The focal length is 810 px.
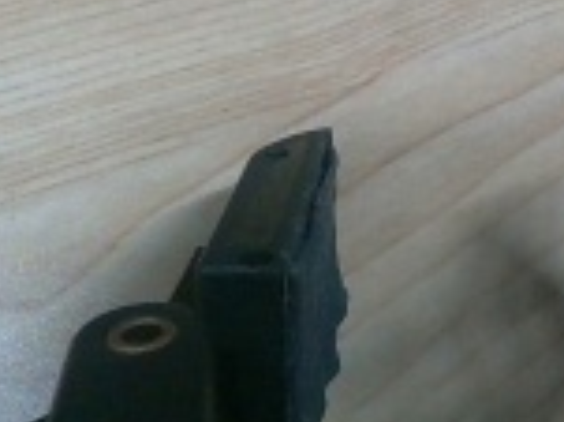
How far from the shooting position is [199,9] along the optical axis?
0.13 metres

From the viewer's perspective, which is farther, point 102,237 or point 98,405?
point 102,237

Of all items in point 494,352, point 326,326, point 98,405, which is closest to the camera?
point 98,405

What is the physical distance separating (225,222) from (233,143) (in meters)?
0.04

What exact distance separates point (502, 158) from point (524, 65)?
1.9 centimetres

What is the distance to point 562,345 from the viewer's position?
0.11m

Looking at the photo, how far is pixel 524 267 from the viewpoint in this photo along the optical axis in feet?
0.37

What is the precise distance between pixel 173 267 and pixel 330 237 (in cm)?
3.2

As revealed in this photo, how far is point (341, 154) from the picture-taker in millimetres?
121

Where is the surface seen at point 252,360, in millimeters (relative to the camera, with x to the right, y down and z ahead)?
(-2, 13, 72)

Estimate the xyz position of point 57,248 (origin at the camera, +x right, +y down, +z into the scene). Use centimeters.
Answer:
(-2.9, 0.5, 11.4)

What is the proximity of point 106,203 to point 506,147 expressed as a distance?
0.194 ft

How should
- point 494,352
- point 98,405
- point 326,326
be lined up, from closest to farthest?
point 98,405
point 326,326
point 494,352

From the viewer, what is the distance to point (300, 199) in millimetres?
81

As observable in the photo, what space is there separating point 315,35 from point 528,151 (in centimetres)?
3.9

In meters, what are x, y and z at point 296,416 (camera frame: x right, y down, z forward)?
(0.002, 0.018, 0.074)

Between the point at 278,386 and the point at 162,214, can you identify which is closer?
the point at 278,386

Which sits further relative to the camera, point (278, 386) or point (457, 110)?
point (457, 110)

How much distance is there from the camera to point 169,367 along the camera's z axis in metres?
0.07

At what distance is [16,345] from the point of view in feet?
0.35

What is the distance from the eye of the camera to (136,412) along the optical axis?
0.206 ft

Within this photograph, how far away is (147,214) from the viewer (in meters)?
0.12

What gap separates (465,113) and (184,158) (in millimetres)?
43
